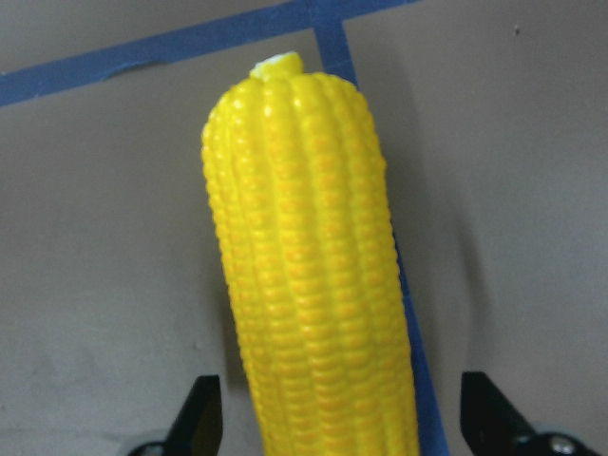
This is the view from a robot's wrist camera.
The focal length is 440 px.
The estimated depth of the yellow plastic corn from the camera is 4.0 in.
